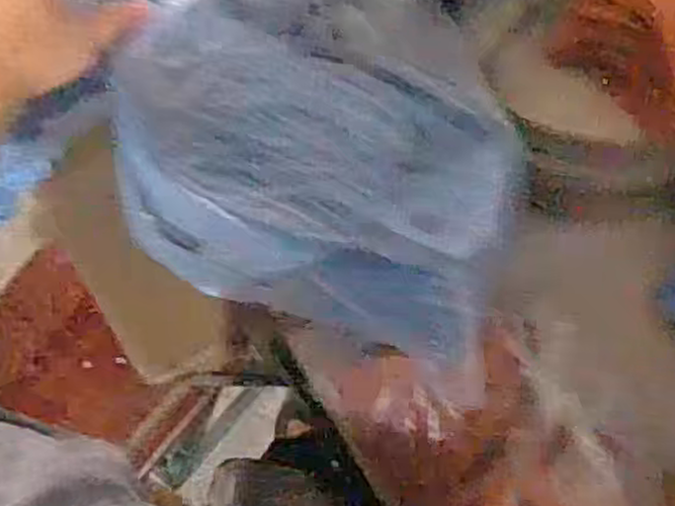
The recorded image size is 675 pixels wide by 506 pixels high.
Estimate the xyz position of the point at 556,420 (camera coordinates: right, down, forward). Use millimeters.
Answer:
(188, 143, 588)

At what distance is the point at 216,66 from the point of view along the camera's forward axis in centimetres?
54.2

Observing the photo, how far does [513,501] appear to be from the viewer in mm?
576

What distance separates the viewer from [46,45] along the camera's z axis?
0.54 metres

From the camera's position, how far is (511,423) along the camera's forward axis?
0.59m

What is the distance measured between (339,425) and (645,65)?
42.3cm

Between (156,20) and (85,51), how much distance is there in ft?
0.17

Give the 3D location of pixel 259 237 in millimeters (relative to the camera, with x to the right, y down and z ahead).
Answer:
(-52, -7, 565)

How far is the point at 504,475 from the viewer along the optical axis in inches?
22.85

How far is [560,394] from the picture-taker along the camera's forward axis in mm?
593

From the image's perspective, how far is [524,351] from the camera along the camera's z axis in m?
0.60

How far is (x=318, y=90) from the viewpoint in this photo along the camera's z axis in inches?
21.60

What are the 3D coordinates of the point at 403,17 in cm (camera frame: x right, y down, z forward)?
(5.6, -17.3, 58.3)

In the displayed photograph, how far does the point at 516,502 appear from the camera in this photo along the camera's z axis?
576 millimetres

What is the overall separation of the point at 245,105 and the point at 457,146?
6.23 inches
